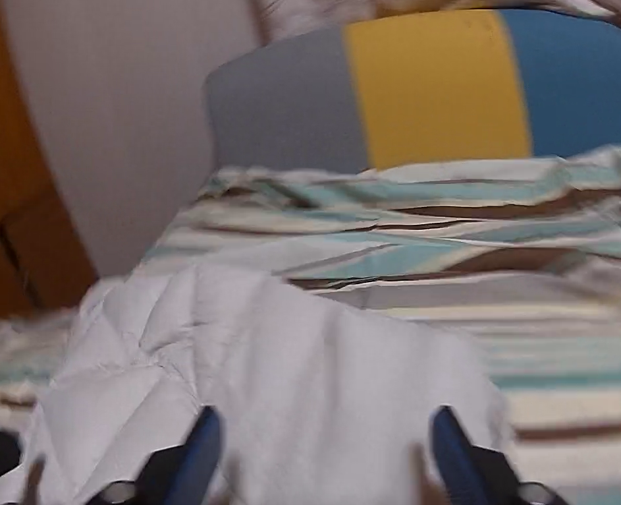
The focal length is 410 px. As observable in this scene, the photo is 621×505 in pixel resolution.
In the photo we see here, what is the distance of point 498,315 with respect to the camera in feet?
1.17

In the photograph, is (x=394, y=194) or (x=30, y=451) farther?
(x=394, y=194)

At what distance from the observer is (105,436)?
171 millimetres

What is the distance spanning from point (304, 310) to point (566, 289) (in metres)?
0.29

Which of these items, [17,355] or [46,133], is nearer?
[17,355]

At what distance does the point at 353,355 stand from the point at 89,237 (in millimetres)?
1753

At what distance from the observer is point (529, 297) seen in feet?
1.19

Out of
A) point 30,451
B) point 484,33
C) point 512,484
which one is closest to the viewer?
point 512,484

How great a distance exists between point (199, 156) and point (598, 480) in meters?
1.38

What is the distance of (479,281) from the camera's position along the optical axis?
40.9 centimetres

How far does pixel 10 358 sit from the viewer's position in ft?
1.73

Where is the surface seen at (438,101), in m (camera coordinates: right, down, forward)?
(0.283, -0.350, 0.851)

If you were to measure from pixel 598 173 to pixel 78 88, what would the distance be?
168.1 centimetres

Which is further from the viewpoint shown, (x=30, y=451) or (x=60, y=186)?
(x=60, y=186)

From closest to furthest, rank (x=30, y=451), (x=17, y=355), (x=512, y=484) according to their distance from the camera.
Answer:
1. (x=512, y=484)
2. (x=30, y=451)
3. (x=17, y=355)

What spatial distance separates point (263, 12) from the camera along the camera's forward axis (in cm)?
100.6

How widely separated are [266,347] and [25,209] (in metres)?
1.61

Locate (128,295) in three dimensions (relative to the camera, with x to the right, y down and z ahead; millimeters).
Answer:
(-126, 26, 262)

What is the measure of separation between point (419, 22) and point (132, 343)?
37.37 inches

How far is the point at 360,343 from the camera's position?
0.647ft

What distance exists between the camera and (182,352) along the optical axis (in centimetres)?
20.6

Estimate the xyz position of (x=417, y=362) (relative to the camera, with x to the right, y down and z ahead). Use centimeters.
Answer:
(5.2, 5.2, 18.7)

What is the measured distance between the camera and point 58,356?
48.7 cm
